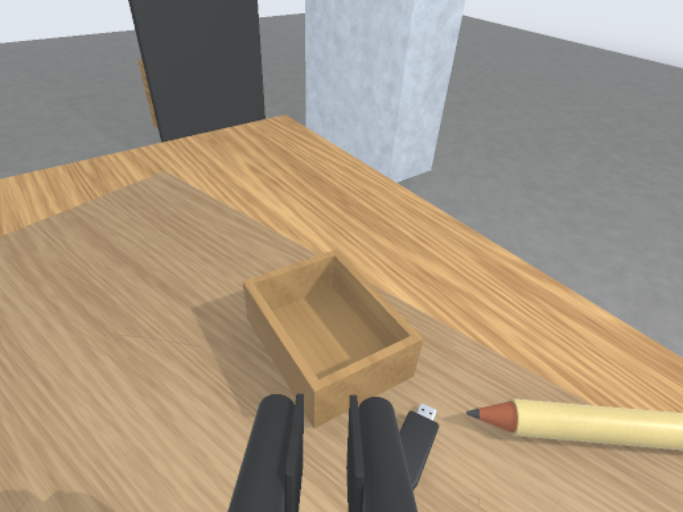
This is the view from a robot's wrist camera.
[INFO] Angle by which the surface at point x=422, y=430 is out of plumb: 90°
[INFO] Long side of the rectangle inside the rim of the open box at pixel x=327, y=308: 6.8 cm
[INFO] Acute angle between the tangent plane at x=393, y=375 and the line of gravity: 0°
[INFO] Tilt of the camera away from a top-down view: 52°
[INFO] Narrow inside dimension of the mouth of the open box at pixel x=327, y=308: 4.9 cm
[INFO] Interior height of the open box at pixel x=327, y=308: 2.4 cm
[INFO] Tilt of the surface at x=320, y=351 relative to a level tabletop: 0°
